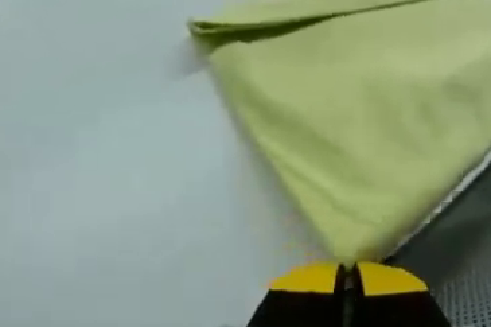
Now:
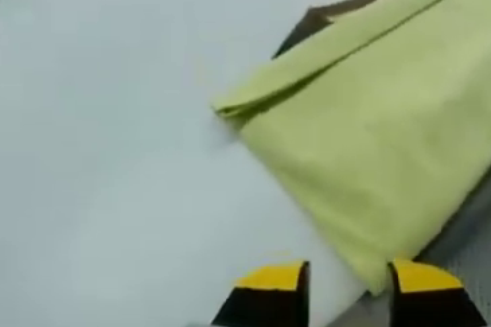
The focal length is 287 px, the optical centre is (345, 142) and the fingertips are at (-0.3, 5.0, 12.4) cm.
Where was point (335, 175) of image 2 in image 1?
[311, 125]
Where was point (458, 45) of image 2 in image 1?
[461, 39]
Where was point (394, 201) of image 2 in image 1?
[379, 171]
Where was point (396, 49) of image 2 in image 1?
[398, 24]
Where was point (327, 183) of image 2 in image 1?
[301, 131]
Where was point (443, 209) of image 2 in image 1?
[433, 194]
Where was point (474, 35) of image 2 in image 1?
[477, 36]
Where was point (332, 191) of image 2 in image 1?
[307, 141]
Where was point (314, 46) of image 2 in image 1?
out of view
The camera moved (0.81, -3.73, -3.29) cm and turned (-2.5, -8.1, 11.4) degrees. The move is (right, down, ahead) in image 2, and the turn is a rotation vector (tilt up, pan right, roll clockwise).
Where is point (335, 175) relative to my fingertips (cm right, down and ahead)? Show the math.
Match in image 1: (311, 125)
Lens distortion: small
With the camera's turn undone = (311, 125) rotated by (2.5, 8.1, -11.4) degrees = (348, 116)
Parallax in y = 116 - 175 = -59 px
Pixels from centre = 116 - 142 = -26 px
Depth = (focal length * move down - pixels from centre * move ahead) / parallax = (287 * (-3.73) - (-26) * (-3.29)) / (-59) = (-1070.51 - 85.54) / (-59) = -1156.05 / (-59) = 19.6 cm
Right of the camera = (x - centre x) * depth / focal length = (335 - 345) * 19.6 / 287 = -0.7 cm
Down from the camera = (y - centre y) * depth / focal length = (175 - 142) * 19.6 / 287 = 2.3 cm
From the fingertips = (right, down, depth) - fingertips = (-0.7, 2.3, 19.6) - (-0.3, 5.0, 12.4) = (-0.4, -2.7, 7.2) cm
Between the fingers? no
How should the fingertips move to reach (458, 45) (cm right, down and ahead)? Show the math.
Match in image 1: (461, 39)
Lens distortion: too large to triangulate
Depth ≈ 25.6 cm
Right of the camera ≈ 11.2 cm
Down from the camera ≈ -9.7 cm
From the fingertips = (right, down, depth) - fingertips = (11.2, -9.7, 25.6) - (-0.3, 5.0, 12.4) = (11.5, -14.7, 13.2) cm
Between the fingers? no
